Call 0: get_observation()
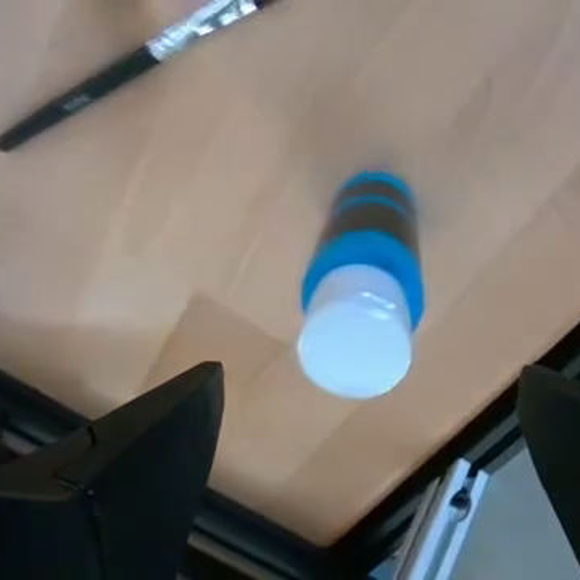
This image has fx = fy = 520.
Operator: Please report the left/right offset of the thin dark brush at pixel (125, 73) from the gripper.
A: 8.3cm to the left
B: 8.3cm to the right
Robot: A
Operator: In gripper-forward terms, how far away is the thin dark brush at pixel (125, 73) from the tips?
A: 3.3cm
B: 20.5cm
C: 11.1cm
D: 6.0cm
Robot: C
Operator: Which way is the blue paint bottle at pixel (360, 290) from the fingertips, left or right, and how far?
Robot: 0.1cm to the left
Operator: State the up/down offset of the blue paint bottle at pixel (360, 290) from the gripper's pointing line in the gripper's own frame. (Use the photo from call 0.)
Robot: 1.5cm up
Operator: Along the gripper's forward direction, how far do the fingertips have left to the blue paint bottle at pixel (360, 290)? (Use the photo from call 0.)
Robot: 1.7cm
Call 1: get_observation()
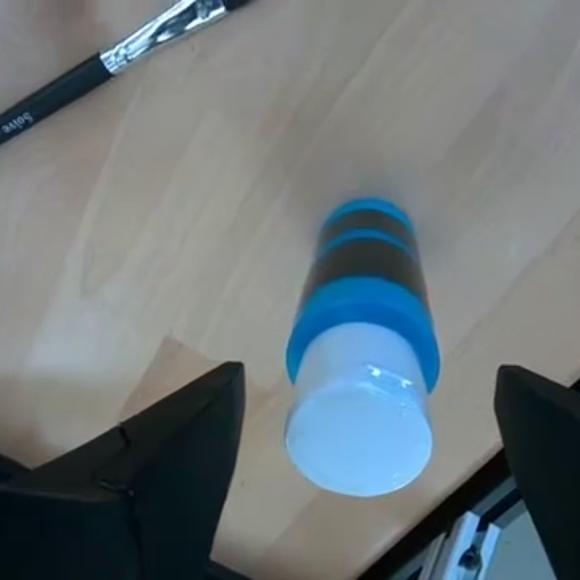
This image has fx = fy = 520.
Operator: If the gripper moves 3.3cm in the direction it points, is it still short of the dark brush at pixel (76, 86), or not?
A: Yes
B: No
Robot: A
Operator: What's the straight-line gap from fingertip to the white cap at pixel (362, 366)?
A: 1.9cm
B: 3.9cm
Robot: A
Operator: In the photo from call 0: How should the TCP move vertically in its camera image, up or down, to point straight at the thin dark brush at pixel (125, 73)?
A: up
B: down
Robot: A
